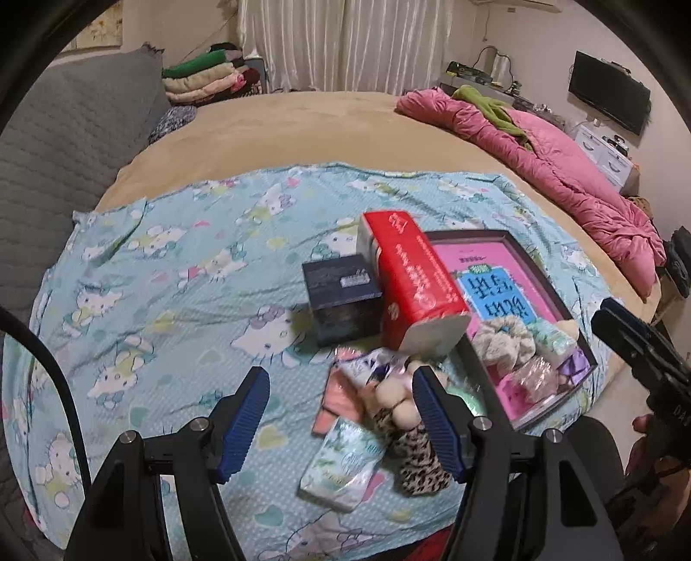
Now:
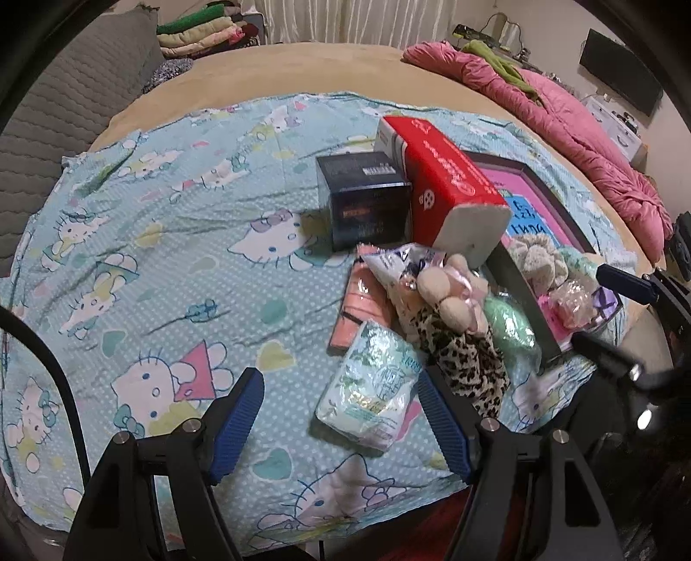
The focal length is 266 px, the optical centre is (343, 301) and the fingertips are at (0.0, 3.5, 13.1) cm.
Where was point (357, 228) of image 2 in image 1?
[339, 327]
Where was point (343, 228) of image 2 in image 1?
[326, 327]
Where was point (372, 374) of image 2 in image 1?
[341, 458]
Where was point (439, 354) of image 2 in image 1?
[394, 443]
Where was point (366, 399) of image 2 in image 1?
[336, 475]
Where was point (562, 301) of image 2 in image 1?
[523, 381]
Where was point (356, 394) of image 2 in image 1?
[328, 471]
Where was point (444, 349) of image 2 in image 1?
[397, 441]
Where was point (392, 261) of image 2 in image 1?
[361, 369]
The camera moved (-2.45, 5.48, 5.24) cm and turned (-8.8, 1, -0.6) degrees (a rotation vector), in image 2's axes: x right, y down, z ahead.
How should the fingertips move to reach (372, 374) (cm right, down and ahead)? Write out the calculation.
Same point in image 1: (341, 458)
Lens distortion: large, but it has little effect on this depth
Corrected for the turn = (341, 458) rotated by (8.8, -1, 0.6) degrees = (335, 407)
Shift in x = 335 − 372 = -37 px
Pixels from centre = 335 − 343 = -8 px
Depth = (focal length × move right − pixels from centre × move ahead) / shift = (266 × (-2.45) − (-8) × 5.24) / (-37) = (-651.7 − (-41.92)) / (-37) = -609.78 / (-37) = 16.5 cm
Right of the camera = (x − centre x) × depth / focal length = (372 − 343) × 16.5 / 266 = 1.8 cm
Down from the camera = (y − centre y) × depth / focal length = (374 − 301) × 16.5 / 266 = 4.5 cm
Offset = (right, down, depth) − fingertips = (1.8, 4.5, 16.5) − (0.0, 3.5, 13.1) = (1.8, 1.0, 3.4) cm
Is that point where the fingertips would close? no
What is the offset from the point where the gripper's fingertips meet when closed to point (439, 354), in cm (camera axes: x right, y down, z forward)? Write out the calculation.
Same point in image 1: (394, 443)
Lens distortion: large, but it has little effect on this depth
Corrected for the turn = (394, 443) rotated by (8.8, -1, 0.6) degrees = (385, 394)
Shift in x = 385 − 439 = -54 px
Pixels from centre = 385 − 343 = 42 px
Depth = (focal length × move right − pixels from centre × move ahead) / shift = (266 × (-2.45) − 42 × 5.24) / (-54) = (-651.7 − 220.08) / (-54) = -871.78 / (-54) = 16.1 cm
Right of the camera ≈ 6.2 cm
Down from the camera ≈ 3.4 cm
Offset = (right, down, depth) − fingertips = (6.2, 3.4, 16.1) − (0.0, 3.5, 13.1) = (6.2, -0.1, 3.0) cm
Is that point where the fingertips would close? no
